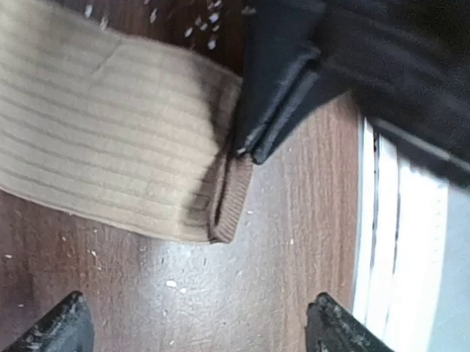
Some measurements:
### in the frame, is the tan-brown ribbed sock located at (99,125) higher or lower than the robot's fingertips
higher

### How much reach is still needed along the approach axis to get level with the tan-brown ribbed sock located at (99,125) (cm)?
6.2 cm

